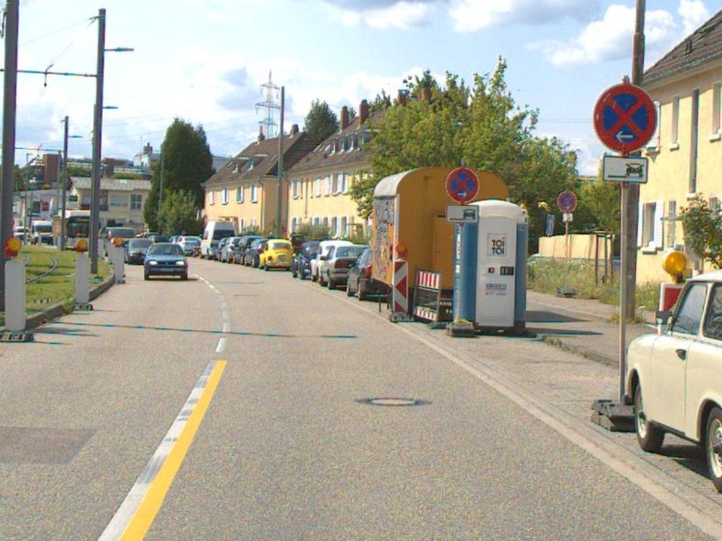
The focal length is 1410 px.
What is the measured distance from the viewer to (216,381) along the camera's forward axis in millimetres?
16526

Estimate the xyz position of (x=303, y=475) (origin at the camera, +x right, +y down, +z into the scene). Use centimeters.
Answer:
(-39, 133, 963)

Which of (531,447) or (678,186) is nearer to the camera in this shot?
(531,447)

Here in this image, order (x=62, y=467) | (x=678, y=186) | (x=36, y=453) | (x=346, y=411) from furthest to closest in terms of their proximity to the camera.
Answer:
1. (x=678, y=186)
2. (x=346, y=411)
3. (x=36, y=453)
4. (x=62, y=467)

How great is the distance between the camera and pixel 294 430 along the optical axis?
12040 millimetres

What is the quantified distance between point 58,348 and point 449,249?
420 inches

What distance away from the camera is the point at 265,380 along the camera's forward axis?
16.4 metres

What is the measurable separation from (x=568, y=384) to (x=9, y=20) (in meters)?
15.8

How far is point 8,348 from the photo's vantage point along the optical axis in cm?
2055

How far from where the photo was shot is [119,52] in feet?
184

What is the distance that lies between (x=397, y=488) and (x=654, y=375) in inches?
105

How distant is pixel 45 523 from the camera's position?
26.3ft

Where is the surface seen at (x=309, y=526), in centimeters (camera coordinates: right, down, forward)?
(-28, 135, 784)

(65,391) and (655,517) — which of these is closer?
(655,517)

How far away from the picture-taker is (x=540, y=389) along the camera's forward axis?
15736mm

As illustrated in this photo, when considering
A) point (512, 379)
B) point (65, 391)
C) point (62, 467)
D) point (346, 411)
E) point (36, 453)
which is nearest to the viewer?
point (62, 467)

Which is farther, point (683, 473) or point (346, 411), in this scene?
point (346, 411)

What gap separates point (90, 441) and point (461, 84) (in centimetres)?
6469

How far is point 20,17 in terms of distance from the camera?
90.8 feet

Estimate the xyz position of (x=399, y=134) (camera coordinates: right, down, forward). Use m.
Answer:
(2.09, -7.12, 77.54)

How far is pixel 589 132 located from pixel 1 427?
562 centimetres

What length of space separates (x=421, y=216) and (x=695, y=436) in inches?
787

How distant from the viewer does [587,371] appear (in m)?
18.1
